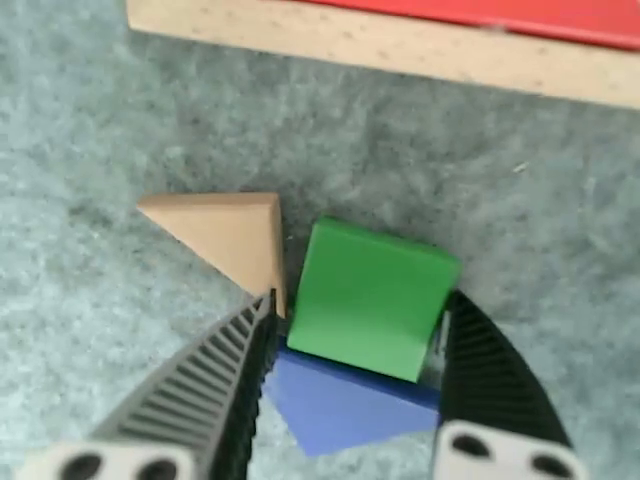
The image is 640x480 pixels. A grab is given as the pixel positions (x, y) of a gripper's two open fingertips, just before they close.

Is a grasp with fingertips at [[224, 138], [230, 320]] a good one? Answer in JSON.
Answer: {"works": true}

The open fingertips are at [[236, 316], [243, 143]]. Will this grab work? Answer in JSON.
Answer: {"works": true}

